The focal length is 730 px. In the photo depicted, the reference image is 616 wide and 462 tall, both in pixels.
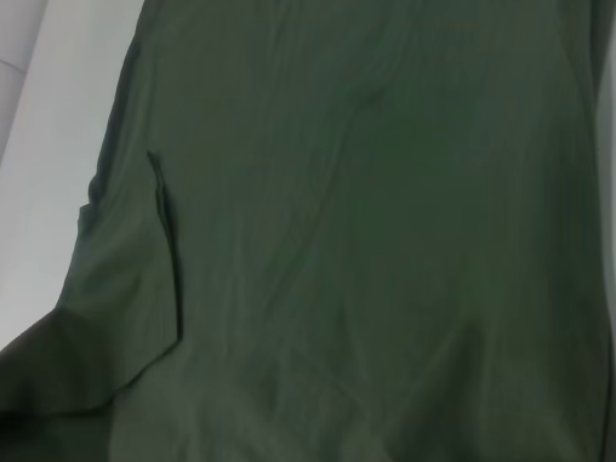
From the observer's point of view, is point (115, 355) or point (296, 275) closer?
point (296, 275)

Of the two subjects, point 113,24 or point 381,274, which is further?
point 113,24

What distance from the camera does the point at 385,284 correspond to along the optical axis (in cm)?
30.0

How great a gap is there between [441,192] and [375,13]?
0.126 m

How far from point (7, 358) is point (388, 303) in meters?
0.288

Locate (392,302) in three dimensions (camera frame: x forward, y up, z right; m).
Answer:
(0.292, -0.029, 0.034)

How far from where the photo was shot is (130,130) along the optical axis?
616 millimetres

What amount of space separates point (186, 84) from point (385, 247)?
0.974ft

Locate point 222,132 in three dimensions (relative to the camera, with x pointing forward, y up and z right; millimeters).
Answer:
(473, 63, -55)

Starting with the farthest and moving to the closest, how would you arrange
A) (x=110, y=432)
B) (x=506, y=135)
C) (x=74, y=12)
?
(x=74, y=12) > (x=110, y=432) > (x=506, y=135)

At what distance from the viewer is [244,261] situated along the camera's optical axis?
39.0 cm

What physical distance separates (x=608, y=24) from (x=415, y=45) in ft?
0.311

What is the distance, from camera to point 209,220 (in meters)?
0.442

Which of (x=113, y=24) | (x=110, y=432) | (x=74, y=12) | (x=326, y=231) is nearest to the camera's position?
(x=326, y=231)

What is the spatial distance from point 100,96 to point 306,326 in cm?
48.3

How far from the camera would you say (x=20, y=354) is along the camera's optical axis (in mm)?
474

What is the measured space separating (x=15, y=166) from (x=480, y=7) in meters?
0.748

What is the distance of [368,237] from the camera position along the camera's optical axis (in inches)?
12.54

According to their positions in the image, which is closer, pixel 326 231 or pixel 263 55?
pixel 326 231

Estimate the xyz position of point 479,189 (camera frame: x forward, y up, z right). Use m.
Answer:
(0.279, 0.016, 0.066)

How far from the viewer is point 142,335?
452 mm

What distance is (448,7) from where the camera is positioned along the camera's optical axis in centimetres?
33.0

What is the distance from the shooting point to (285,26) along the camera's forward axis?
0.453 meters
